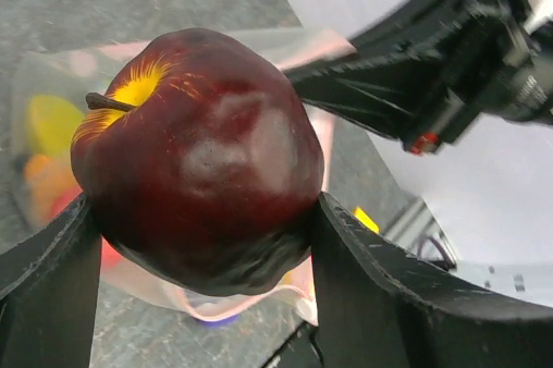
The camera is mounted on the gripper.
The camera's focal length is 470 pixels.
1. Could a parallel gripper set to 0.03 m close around the glossy red apple seen at column 197, row 158? Reply YES or NO.
NO
